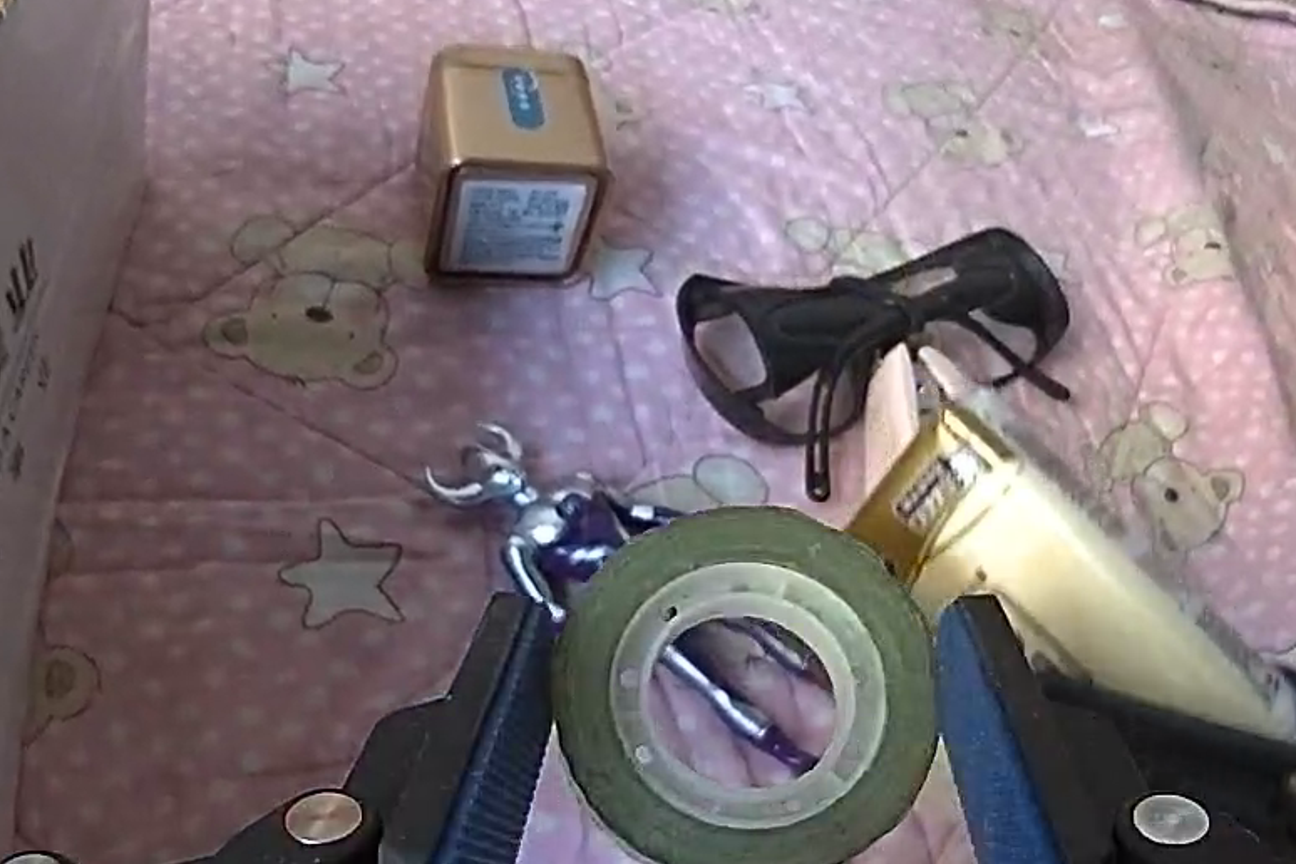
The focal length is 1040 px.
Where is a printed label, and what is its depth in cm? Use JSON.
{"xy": [503, 221], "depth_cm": 27.3}
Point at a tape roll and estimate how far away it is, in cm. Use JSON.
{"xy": [754, 561], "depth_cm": 12.9}
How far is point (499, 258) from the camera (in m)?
0.283
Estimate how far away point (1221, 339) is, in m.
0.374
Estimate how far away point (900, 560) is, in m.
0.156
